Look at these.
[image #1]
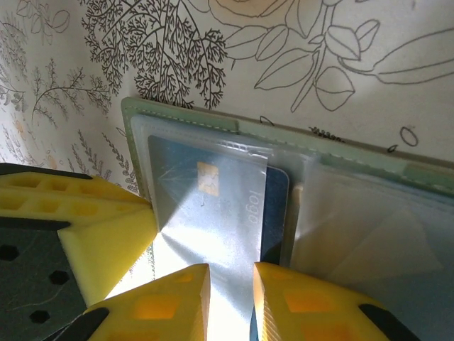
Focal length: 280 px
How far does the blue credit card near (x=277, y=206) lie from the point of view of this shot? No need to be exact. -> 0.08 m
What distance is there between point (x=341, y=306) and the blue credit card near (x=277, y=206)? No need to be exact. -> 0.03 m
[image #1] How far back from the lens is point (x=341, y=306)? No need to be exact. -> 0.06 m
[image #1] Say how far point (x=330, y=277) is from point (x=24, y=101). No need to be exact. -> 0.24 m
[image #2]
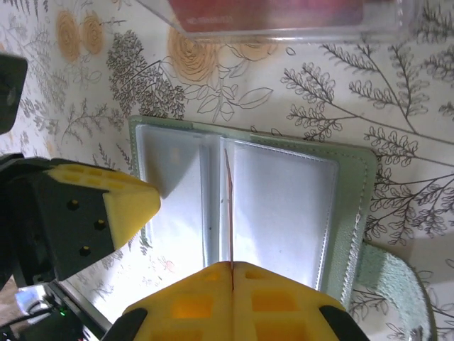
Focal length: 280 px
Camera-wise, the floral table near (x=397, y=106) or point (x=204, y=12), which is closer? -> The floral table near (x=397, y=106)
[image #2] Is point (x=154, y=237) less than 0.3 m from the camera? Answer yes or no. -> Yes
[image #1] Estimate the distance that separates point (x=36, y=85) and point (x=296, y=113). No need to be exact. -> 0.18 m
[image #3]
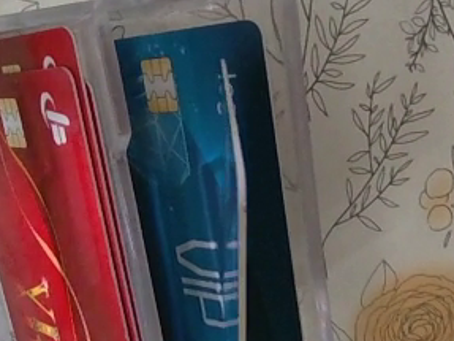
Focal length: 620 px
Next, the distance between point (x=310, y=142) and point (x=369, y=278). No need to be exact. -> 0.05 m
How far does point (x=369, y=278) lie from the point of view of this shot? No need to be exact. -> 0.19 m
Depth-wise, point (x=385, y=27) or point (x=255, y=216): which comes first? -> Point (x=255, y=216)
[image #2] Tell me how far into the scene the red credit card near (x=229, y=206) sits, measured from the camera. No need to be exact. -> 0.16 m
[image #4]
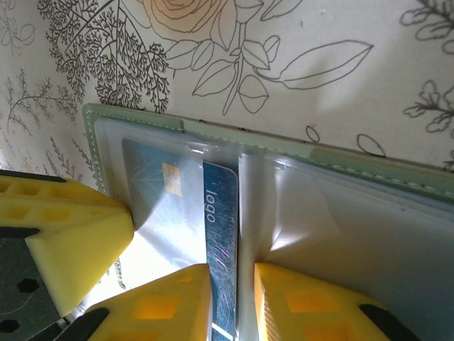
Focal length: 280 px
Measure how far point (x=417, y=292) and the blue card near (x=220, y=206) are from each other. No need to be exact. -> 0.06 m
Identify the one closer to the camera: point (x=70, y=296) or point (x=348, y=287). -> Point (x=348, y=287)
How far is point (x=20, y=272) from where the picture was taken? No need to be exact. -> 0.09 m
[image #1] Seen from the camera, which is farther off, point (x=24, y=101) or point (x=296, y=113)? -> Point (x=24, y=101)
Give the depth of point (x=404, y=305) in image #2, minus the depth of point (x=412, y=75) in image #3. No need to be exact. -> -0.06 m
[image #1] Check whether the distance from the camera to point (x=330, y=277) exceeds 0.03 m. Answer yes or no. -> Yes
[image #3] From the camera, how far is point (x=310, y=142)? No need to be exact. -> 0.17 m
